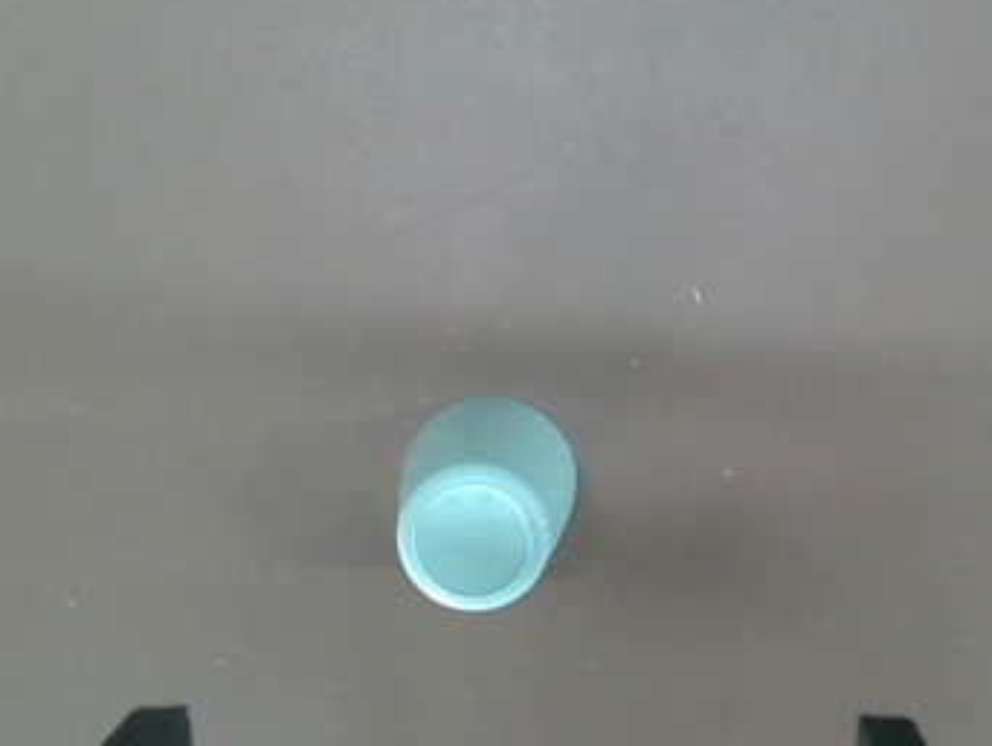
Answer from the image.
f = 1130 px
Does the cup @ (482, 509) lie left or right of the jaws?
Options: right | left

left

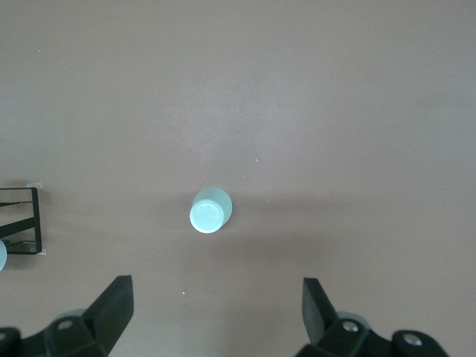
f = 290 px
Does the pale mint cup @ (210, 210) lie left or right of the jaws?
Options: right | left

left

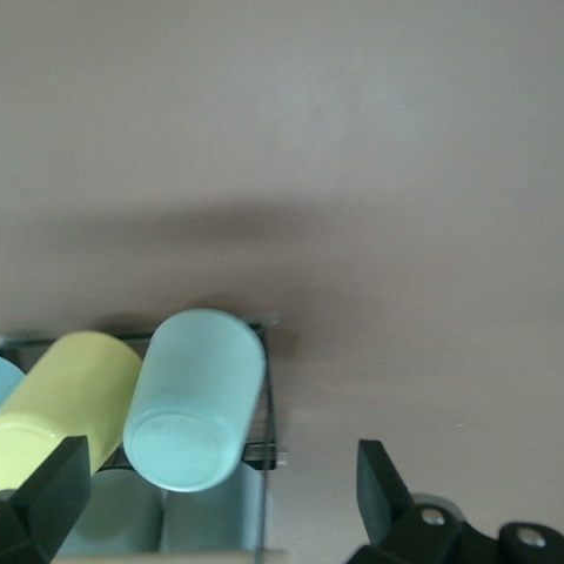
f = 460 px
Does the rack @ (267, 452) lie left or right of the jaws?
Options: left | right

right

